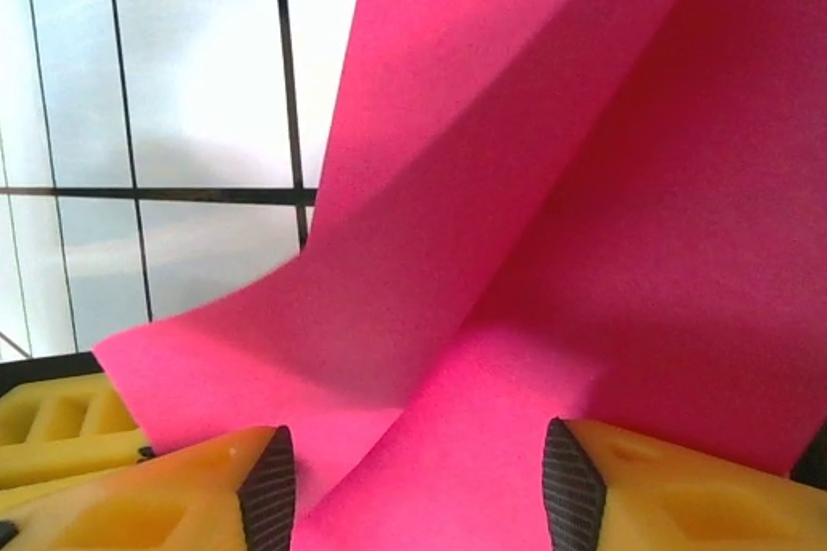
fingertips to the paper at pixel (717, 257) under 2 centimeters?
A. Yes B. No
B. No
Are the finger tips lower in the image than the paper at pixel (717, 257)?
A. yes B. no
A. yes
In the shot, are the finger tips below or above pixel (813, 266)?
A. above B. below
B. below
